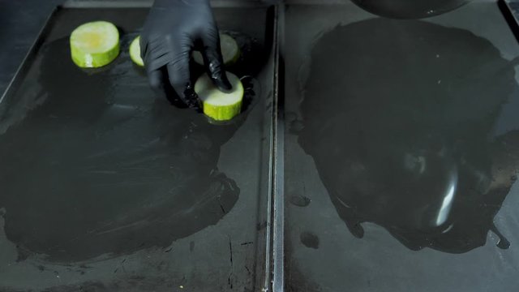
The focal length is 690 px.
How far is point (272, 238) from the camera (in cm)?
71.8
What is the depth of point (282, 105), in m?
0.831
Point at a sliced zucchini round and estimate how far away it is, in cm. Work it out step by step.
Pixel: (95, 44)
Endpoints: (72, 57), (117, 31)
Size in pixels = √((117 − 72)² + (57 − 31)²) = 52 px
Real size ≈ 6.7 cm
Depth = focal length × real size / size in pixels = 690 × 6.7 / 52 = 88.9 cm
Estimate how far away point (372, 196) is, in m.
0.755
